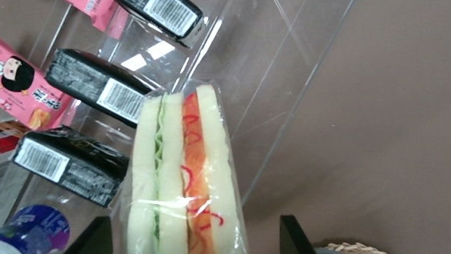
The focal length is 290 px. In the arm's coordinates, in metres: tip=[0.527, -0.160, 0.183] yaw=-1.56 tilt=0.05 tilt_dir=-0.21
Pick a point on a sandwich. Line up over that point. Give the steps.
Sandwich: at (187, 251)
Where the gripper would land: (198, 219)
Offset right in the picture ≈ -0.003 m
Offset up in the picture ≈ -0.001 m
Picture right, in the arm's axes = (cos(yaw), sin(yaw)) = (cos(-1.56), sin(-1.56)) = (0.011, -1.000)
Picture up, in the arm's axes = (-sin(yaw), cos(yaw)) = (1.000, 0.011)
Move = offset right · picture right + offset up · picture up = -0.003 · (0.011, -1.000) + (-0.001) · (1.000, 0.011) = (-0.001, 0.003) m
Goal = tip + move = (0.527, -0.160) + (-0.001, 0.003) = (0.526, -0.157) m
Length of the move = √((-0.001)² + 0.003²) = 0.003 m
Lined up already (within 0.02 m)? 0.003 < 0.02, so yes
